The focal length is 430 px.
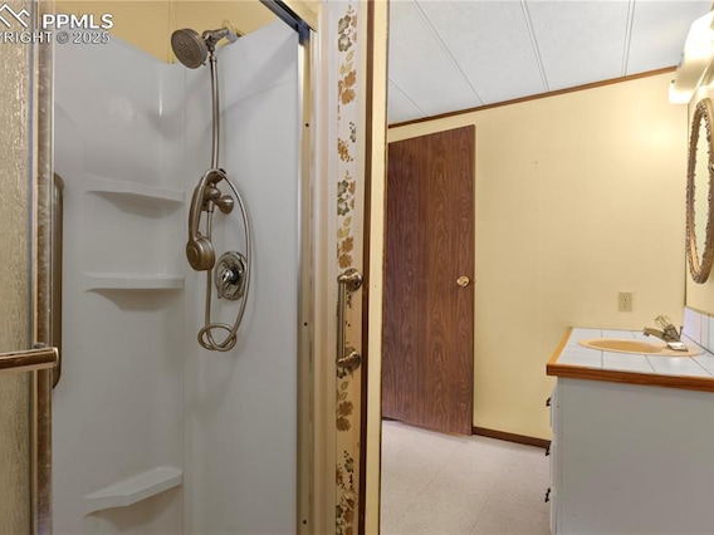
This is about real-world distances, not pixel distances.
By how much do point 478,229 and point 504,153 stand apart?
0.52 metres

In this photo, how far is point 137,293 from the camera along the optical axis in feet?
4.87

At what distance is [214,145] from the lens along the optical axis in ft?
4.45

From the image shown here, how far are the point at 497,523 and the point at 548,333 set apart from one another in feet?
3.93

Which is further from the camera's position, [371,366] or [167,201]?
[167,201]

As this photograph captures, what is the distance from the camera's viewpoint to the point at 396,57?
89.3 inches

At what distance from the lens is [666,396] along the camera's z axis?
4.26ft

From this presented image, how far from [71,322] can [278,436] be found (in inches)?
29.1

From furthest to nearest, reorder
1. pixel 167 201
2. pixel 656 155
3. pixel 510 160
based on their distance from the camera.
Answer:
1. pixel 510 160
2. pixel 656 155
3. pixel 167 201

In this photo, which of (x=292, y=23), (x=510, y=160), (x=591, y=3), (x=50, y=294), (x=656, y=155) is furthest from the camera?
(x=510, y=160)

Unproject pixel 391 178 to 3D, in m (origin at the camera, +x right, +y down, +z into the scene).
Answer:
(0.26, -0.66, 3.16)

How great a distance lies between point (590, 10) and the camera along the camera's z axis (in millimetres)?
1859

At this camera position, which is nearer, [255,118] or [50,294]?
[50,294]

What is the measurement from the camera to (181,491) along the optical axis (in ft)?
4.95

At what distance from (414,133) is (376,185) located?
226 centimetres

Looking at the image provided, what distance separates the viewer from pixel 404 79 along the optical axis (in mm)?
2548

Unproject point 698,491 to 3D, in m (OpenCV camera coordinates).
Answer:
(1.00, 0.66, 1.25)

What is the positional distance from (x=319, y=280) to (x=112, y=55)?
1.05 metres

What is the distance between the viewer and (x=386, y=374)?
3.14 meters

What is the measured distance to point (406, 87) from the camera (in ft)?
8.69

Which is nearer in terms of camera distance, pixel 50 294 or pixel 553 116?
pixel 50 294

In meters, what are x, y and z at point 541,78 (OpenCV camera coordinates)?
(1.08, -1.11, 2.50)

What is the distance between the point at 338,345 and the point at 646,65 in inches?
96.0
